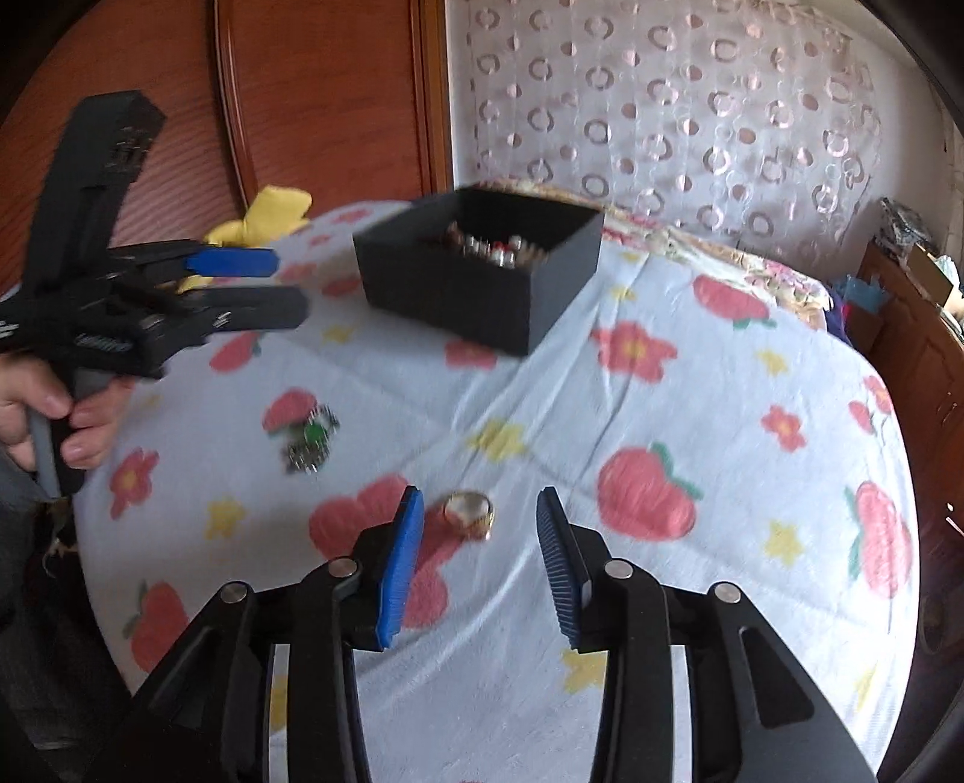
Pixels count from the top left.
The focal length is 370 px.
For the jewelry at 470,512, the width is 2.1 centimetres.
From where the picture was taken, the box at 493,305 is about 19.1 centimetres away.
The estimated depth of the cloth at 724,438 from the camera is 16.3 centimetres.
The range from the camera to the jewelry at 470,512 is 14.4 centimetres.
